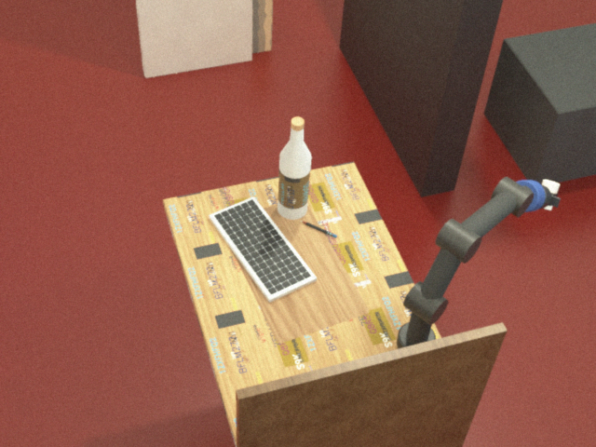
the keyboard at 262,249 camera depth (m) = 2.21
the spot at 282,245 camera range (m) = 2.22
the bottle at 294,174 camera distance (m) = 2.18
the spot at 180,155 distance from viewpoint (m) = 3.42
